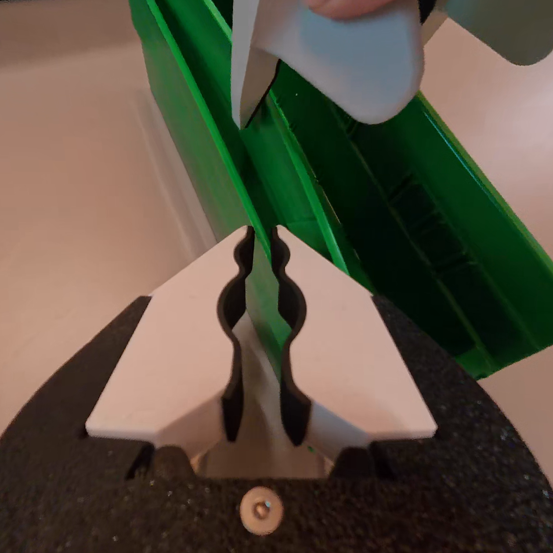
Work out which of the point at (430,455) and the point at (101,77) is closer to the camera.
The point at (430,455) is in front.
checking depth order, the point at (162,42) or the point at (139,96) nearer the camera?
The point at (162,42) is nearer the lens.
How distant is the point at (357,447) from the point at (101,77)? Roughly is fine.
approx 12 in
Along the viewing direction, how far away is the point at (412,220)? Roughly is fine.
The camera is 8 in from the point at (412,220).
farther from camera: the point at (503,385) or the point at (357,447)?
That's the point at (503,385).
